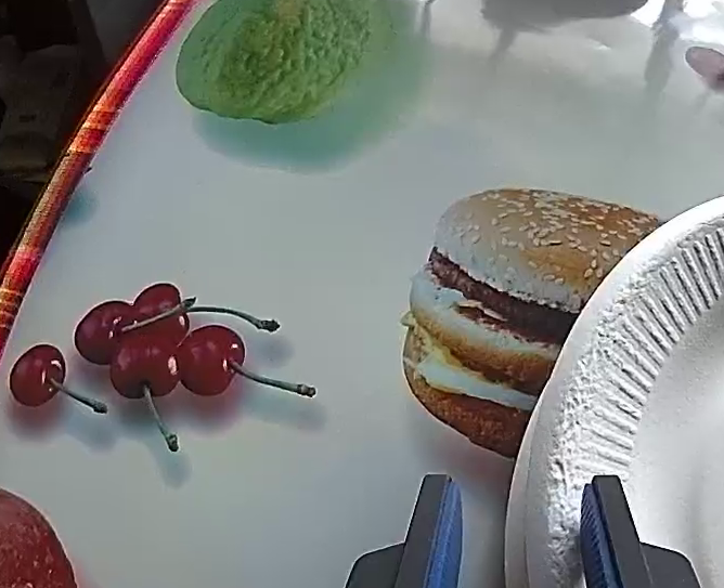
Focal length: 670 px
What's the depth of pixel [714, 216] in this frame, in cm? 14.4 centimeters
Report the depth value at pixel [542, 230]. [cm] 18.4 centimeters
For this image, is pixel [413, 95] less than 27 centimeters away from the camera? yes
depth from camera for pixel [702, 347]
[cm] 14.0 centimeters
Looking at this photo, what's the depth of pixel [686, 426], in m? 0.135 meters
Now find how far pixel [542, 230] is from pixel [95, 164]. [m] 0.139 meters
